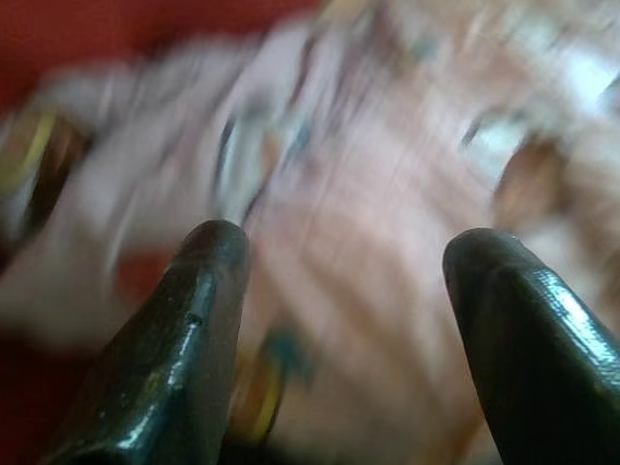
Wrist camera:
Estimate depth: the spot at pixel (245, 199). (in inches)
15.1 in
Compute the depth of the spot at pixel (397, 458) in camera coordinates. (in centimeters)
31.1 cm
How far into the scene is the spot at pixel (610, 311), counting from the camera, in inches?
11.5 in
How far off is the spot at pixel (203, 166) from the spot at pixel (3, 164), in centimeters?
13.3 cm
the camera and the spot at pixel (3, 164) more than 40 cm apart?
No
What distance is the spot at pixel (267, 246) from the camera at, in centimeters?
36.1 cm
